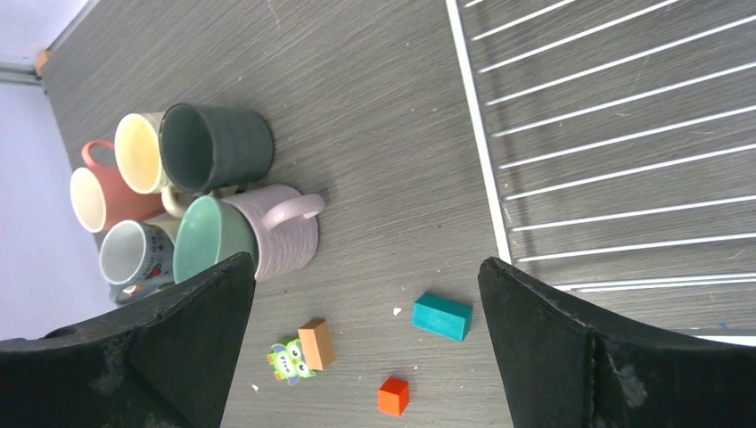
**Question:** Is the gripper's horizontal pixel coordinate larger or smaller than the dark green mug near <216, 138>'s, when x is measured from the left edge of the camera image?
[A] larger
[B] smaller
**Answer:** [A] larger

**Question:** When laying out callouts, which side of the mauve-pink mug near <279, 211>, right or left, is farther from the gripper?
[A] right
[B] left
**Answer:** [B] left

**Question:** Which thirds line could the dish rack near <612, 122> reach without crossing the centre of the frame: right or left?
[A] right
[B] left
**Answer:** [A] right

